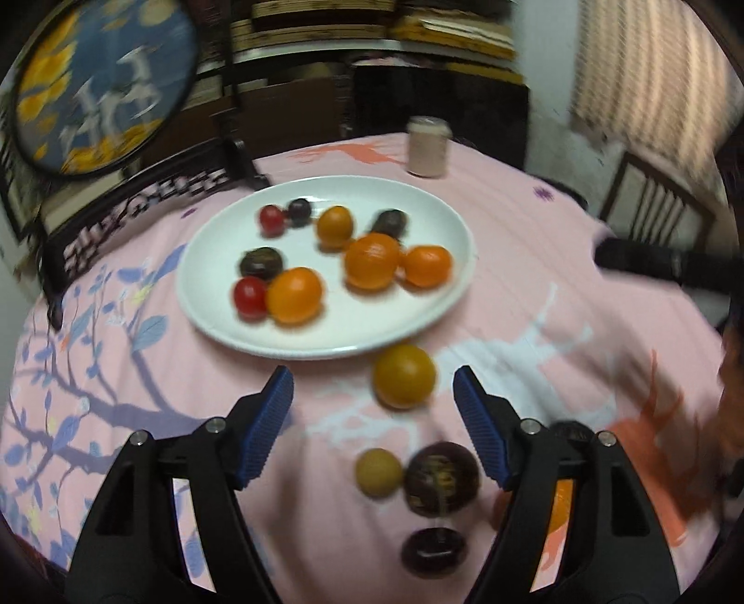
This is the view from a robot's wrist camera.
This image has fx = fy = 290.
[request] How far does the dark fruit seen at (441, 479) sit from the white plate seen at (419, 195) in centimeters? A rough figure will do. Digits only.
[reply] 27
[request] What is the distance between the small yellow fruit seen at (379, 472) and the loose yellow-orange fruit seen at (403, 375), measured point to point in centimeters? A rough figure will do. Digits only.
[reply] 5
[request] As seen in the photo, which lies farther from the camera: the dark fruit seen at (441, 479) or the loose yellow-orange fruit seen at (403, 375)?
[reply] loose yellow-orange fruit
